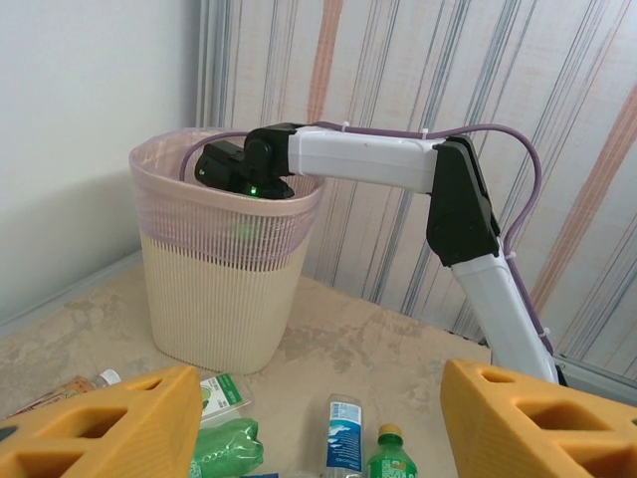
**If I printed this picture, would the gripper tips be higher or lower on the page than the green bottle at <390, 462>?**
higher

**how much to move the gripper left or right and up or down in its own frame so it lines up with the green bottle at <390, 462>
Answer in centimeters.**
right by 8.5 centimetres, down by 35.3 centimetres

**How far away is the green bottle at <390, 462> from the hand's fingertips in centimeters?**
~42.1 centimetres

